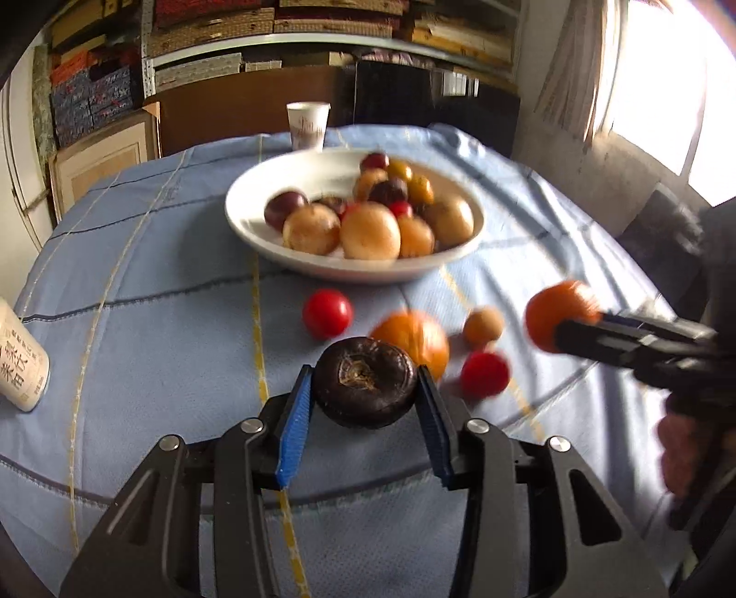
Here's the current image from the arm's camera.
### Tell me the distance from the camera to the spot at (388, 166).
11.8 in

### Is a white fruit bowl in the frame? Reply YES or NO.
YES

